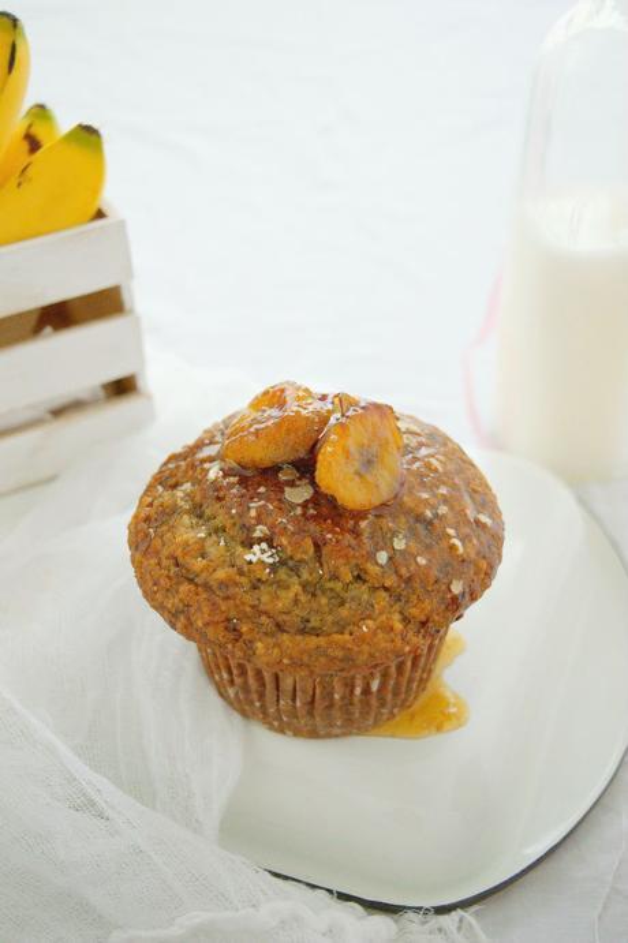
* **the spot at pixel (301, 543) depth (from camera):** 39.8 cm
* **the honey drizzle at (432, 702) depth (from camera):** 43.8 cm
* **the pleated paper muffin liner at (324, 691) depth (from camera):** 41.8 cm
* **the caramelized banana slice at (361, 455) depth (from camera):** 39.4 cm
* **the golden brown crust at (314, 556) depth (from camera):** 39.8 cm
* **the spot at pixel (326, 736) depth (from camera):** 43.2 cm
